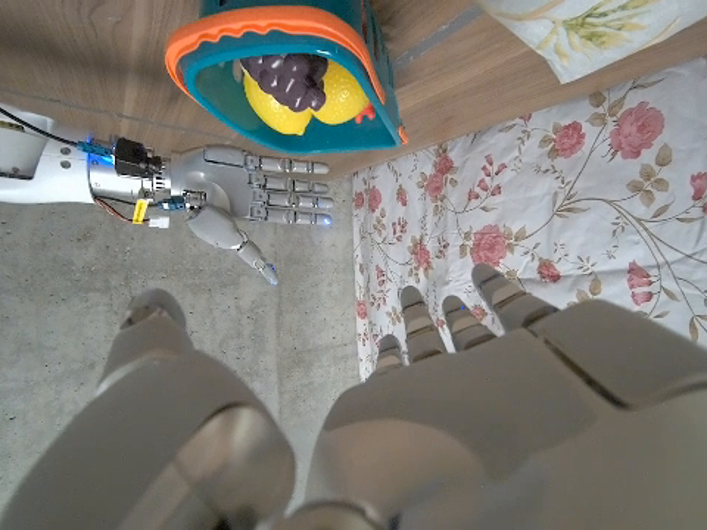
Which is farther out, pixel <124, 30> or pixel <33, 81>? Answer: It's pixel <33, 81>.
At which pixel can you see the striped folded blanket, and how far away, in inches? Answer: This photo doesn't show any striped folded blanket.
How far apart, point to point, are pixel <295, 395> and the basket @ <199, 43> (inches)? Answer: About 37.8 inches apart.
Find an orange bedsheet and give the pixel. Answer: I can't spot any orange bedsheet.
